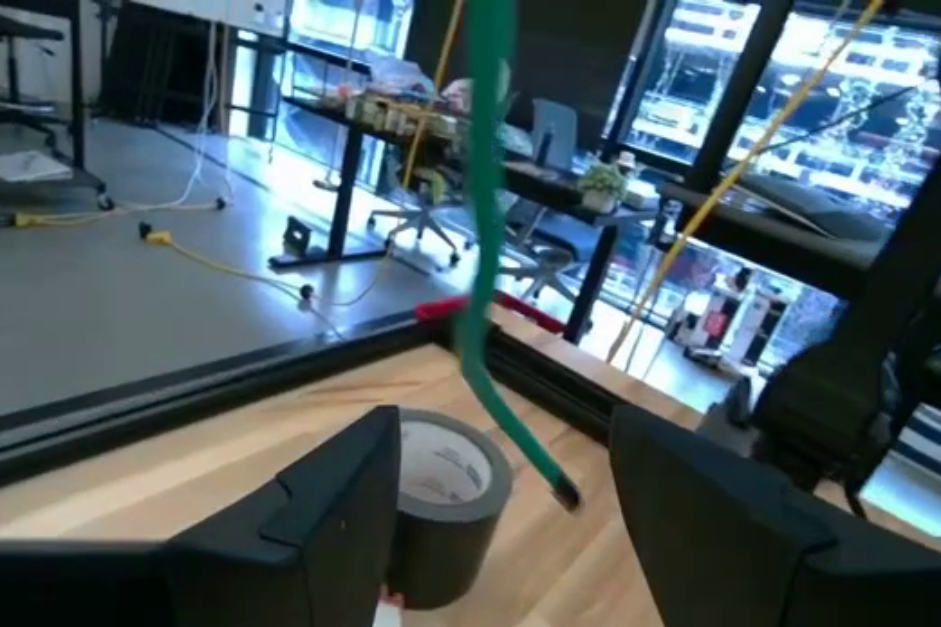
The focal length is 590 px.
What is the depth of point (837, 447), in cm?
44.1
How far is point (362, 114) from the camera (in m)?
2.473
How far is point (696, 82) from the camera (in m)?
3.069
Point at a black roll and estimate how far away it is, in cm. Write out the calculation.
Position in the image: (456, 467)
Opposite edges: (442, 605), (459, 424)
Span in pixels = √((459 - 442)² + (605 - 424)²) = 182 px
Actual span ≈ 11.6 cm
Depth = focal length · actual span / span in pixels = 590 · 11.6 / 182 = 37.6 cm
